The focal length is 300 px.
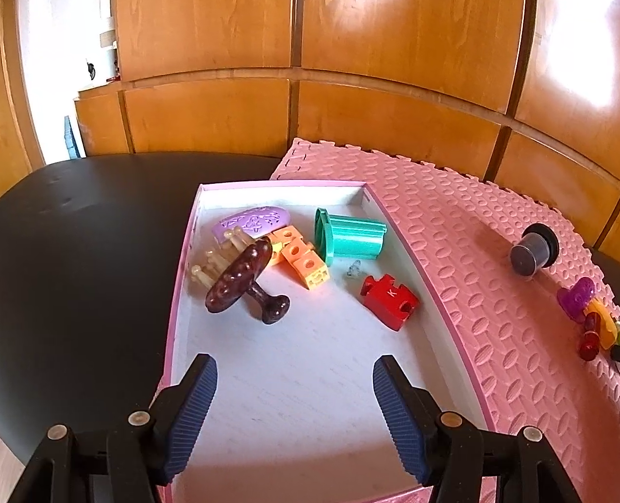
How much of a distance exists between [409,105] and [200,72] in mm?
375

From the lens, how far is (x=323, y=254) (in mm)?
246

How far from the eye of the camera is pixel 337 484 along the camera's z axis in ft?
0.422

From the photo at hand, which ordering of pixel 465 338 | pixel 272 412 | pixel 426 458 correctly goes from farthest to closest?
pixel 465 338 → pixel 272 412 → pixel 426 458

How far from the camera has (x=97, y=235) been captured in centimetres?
32.4

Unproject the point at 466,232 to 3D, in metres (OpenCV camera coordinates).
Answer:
(0.198, -0.028, 0.341)

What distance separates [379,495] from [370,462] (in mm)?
23

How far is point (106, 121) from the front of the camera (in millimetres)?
538

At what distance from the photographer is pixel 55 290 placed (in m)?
0.247

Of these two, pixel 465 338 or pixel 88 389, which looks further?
pixel 465 338

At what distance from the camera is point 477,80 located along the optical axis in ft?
1.245

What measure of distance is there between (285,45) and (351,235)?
1.225 feet

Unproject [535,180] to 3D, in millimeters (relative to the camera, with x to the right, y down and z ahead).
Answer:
(443, -152, 453)

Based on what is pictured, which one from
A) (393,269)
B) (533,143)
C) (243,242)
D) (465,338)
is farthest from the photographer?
(533,143)

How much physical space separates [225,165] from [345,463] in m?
0.466

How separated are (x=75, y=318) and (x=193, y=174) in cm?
30.3

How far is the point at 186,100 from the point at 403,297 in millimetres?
528

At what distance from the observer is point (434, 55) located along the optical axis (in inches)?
14.71

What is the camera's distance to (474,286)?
10.60 inches

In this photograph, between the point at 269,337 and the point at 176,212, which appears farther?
the point at 176,212

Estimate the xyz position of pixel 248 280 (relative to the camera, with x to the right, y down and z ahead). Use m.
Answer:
(-0.039, 0.018, 0.185)

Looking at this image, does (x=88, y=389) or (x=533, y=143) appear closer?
(x=88, y=389)

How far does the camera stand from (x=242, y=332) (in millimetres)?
201
